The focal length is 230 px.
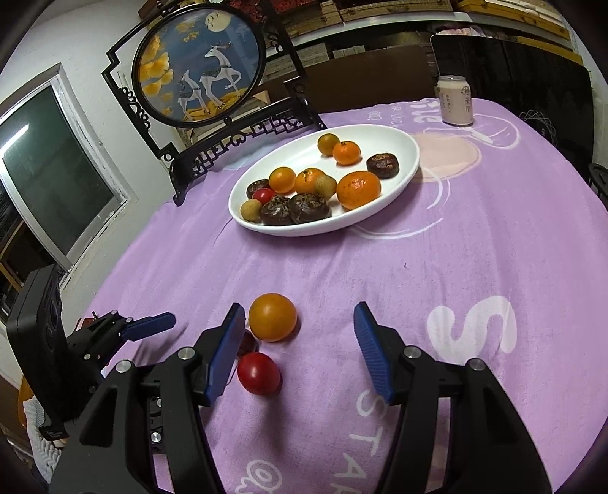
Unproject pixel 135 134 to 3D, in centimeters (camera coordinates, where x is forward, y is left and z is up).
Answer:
(102.2, 100.2, 68.7)

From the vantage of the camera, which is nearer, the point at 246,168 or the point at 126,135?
the point at 246,168

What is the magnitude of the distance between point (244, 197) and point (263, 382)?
25.2 cm

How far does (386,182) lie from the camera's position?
0.818ft

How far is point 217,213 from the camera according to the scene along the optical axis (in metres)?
0.369

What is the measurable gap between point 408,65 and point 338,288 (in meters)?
1.080

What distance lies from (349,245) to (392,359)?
0.146 m

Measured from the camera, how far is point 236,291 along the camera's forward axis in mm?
227

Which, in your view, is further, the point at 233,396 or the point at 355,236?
the point at 355,236

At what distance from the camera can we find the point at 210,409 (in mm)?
145

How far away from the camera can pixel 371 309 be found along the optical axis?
0.164 metres

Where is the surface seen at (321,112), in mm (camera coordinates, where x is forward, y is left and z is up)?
(1044, -102, 688)

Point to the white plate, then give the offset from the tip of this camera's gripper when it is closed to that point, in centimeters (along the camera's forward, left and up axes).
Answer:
[412, 160], offset (9.8, -12.3, 13.5)

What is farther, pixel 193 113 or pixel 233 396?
pixel 193 113

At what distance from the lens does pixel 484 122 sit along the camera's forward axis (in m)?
0.281

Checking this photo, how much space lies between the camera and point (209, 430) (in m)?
0.132

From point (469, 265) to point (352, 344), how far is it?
11.0 centimetres

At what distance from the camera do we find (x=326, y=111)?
1031 millimetres
